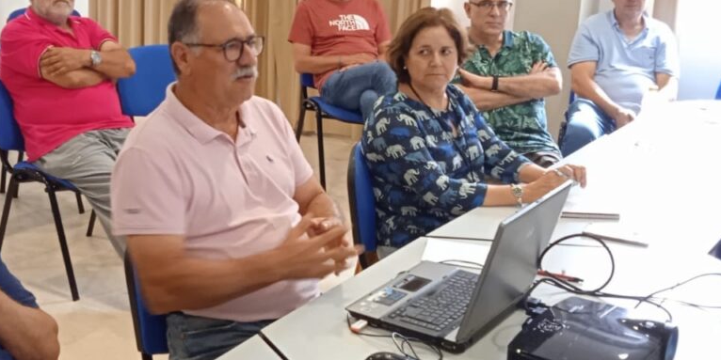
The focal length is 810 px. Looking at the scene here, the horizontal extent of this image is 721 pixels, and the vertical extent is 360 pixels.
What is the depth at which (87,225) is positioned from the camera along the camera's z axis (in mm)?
3942

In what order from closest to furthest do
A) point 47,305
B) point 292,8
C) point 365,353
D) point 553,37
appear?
point 365,353
point 47,305
point 553,37
point 292,8

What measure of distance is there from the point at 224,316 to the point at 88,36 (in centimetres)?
217

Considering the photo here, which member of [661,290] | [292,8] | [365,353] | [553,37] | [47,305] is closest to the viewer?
[365,353]

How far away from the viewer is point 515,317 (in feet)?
5.24

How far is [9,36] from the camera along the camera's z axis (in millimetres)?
3163

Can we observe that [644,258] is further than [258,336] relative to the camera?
Yes

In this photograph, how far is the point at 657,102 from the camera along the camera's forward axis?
374 cm

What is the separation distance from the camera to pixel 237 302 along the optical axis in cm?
174

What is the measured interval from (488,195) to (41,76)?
191cm

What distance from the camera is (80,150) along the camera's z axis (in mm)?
3093

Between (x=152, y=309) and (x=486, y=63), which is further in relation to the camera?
(x=486, y=63)

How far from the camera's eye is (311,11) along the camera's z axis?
462 centimetres

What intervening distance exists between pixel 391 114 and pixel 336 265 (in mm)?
631

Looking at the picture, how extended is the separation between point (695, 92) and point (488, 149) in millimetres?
2501

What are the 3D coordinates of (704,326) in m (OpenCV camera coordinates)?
(0.64, 0.28, 1.60)

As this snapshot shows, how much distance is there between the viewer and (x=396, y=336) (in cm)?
149

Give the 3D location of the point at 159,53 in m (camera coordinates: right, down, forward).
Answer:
(-0.95, -0.60, 3.77)

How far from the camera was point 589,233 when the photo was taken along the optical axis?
2.04 m

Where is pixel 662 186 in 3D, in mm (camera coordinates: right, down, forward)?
(884, 18, 2489)

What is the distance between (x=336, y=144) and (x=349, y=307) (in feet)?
13.6

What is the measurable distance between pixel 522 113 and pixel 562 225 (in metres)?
1.46

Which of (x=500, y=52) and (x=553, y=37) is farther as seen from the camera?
(x=553, y=37)
